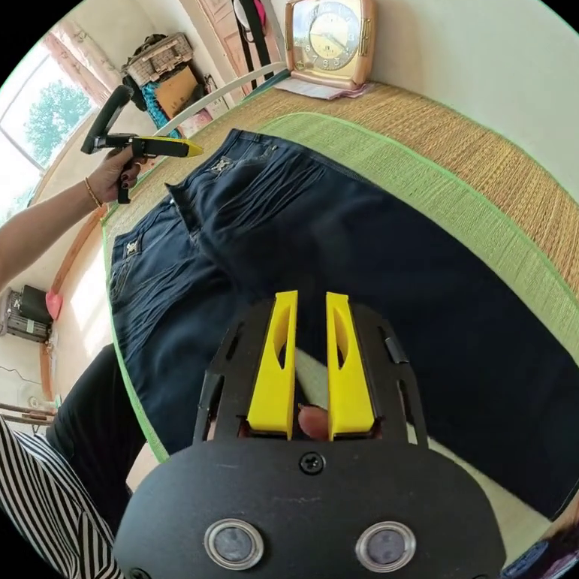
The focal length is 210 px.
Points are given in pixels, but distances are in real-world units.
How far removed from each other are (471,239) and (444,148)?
0.720ft

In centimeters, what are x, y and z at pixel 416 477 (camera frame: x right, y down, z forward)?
(3.1, 4.8, 3.4)

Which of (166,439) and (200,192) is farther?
(200,192)

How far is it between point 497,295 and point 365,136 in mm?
378

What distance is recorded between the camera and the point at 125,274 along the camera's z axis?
0.40 m

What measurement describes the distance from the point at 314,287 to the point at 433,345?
163 mm

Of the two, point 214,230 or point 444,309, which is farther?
point 214,230

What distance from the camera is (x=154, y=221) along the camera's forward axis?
1.436 ft

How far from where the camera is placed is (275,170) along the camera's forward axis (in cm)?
36.3

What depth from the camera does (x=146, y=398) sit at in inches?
11.41

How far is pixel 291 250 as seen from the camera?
0.30 m

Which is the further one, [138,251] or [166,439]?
[138,251]

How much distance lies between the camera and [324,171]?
333 millimetres

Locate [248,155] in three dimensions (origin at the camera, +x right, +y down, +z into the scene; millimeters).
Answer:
(-97, -295, 414)

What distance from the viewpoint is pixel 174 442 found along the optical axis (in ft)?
0.82

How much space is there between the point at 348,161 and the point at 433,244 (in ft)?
0.72

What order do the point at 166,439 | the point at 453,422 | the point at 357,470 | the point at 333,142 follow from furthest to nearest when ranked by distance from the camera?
the point at 333,142 > the point at 166,439 > the point at 453,422 > the point at 357,470

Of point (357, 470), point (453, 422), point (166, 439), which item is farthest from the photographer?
point (166, 439)

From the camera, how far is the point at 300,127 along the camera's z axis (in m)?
0.42

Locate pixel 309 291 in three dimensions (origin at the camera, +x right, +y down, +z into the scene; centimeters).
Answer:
(2.4, 0.3, 26.5)

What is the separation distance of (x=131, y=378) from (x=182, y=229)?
0.30m

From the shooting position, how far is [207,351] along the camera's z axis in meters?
0.28

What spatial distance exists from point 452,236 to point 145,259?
22.14 inches
